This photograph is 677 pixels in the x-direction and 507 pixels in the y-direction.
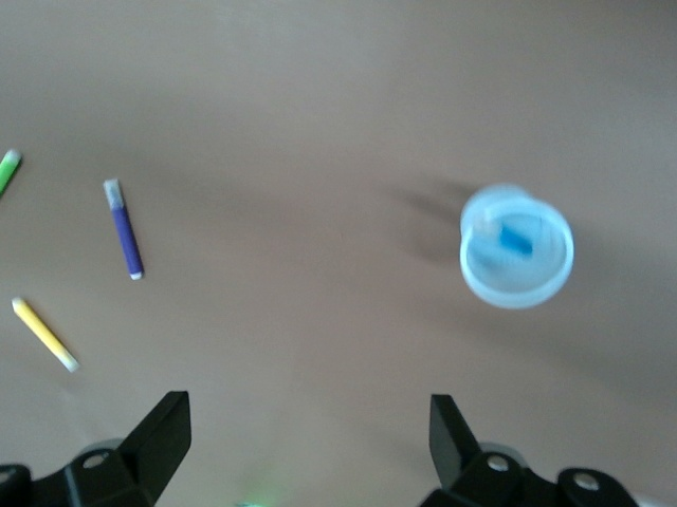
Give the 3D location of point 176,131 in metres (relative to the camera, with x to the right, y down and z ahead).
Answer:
(-0.194, -0.146, 0.480)

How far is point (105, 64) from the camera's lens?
47.4cm

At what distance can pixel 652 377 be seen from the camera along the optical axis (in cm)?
44.6

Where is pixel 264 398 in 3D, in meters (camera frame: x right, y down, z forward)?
(-0.108, 0.205, 0.583)

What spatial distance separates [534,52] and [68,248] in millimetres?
626

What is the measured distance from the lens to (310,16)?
40.7cm

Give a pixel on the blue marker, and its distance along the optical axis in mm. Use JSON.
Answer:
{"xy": [515, 238], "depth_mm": 422}

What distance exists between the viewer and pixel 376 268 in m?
0.479

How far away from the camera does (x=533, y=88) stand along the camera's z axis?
382 millimetres

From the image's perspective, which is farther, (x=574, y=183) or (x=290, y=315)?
(x=290, y=315)

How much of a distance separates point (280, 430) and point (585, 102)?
1.813ft

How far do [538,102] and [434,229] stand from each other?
0.158m

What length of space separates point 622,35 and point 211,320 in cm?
54.8

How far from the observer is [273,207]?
0.483 m

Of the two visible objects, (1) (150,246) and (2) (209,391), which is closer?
(1) (150,246)

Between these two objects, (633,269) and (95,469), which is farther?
(633,269)

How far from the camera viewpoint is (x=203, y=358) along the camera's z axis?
1.917ft

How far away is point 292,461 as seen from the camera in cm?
60.9
